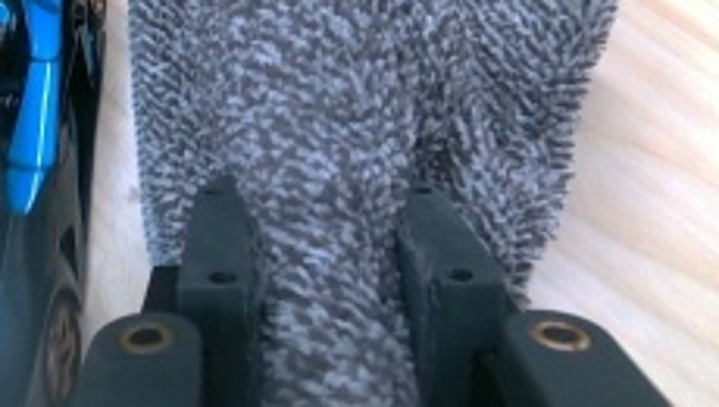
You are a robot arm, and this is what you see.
Checking the spot at pixel 248,289 against the grey cloth seen at 361,17, the farther from the camera turns out to be the grey cloth seen at 361,17.
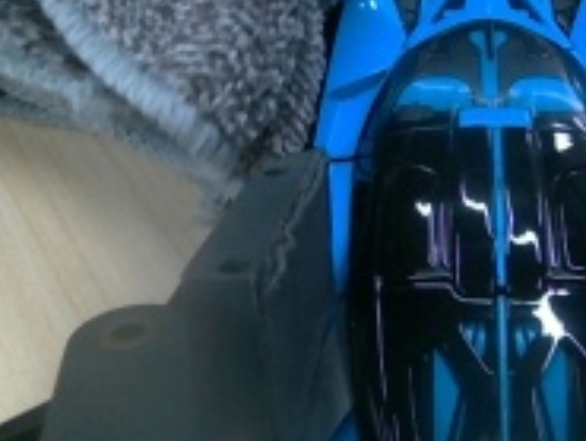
Checking the spot at pixel 312,185 against the spot at pixel 17,207, the farther from the camera turns out to be the spot at pixel 17,207.
